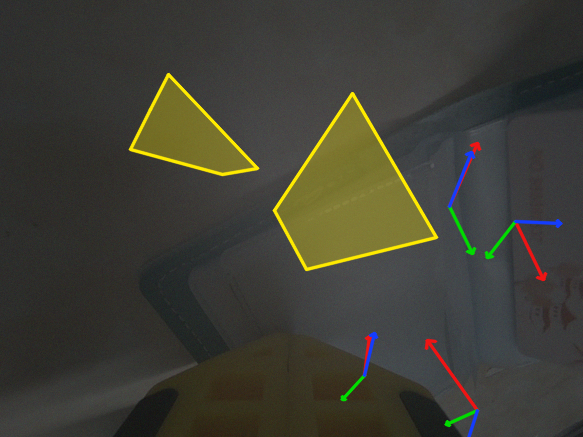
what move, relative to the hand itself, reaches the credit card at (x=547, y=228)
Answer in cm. Right by 6.1 cm, then up by 3.4 cm, then forward by 0.6 cm.
